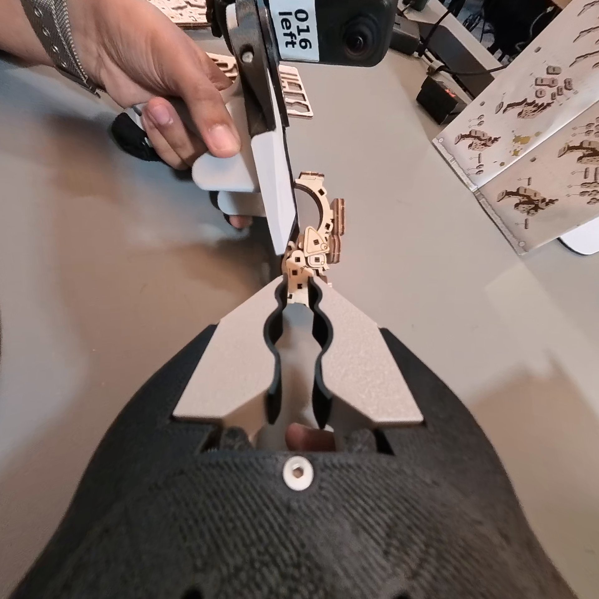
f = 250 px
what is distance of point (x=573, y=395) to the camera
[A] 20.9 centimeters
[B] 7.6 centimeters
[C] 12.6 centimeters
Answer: A
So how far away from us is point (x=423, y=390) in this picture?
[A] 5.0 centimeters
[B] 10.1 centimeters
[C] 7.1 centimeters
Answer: C
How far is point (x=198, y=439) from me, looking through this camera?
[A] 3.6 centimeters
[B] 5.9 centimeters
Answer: B
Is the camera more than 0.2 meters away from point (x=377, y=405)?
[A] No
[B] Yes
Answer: A
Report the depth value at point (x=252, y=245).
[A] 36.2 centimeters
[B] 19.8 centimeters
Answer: B
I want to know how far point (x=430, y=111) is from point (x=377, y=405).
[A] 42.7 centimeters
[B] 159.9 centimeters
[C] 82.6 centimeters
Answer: A
